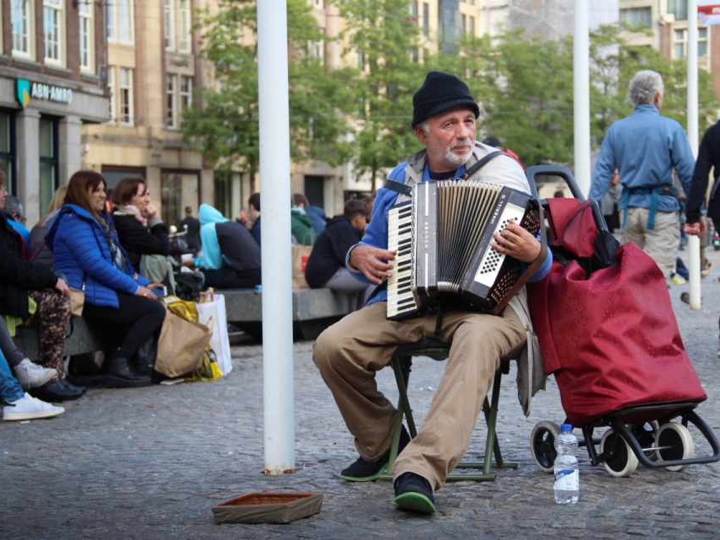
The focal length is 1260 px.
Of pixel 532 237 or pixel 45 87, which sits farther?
pixel 45 87

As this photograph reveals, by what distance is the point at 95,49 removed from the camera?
3634cm

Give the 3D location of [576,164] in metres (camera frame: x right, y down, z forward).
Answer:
(1.77, -0.86, 10.35)

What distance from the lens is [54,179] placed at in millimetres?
33773

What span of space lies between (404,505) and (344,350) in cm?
83

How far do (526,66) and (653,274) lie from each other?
49.6 meters

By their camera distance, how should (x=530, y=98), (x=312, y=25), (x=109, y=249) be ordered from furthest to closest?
(x=530, y=98) > (x=312, y=25) > (x=109, y=249)

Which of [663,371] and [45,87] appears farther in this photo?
[45,87]

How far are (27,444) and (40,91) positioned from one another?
26885 mm

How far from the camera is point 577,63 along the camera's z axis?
10.5 m

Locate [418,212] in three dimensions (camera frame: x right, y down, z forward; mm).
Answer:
(233, -227, 5004)

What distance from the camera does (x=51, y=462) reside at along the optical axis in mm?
6081

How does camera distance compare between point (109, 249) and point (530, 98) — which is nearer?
point (109, 249)

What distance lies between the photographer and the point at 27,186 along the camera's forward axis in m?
31.6

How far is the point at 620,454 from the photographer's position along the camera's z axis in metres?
5.18

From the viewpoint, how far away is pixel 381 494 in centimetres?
498

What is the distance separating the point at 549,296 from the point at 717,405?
2.42 meters

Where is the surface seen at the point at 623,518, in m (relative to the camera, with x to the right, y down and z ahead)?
(0.92, 0.87, 4.41)

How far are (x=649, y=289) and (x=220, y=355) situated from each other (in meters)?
5.65

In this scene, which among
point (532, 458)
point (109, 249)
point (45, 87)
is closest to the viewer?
point (532, 458)

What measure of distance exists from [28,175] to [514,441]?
27.1m

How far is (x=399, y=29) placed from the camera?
5056 centimetres

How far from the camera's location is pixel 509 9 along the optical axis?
2599 inches
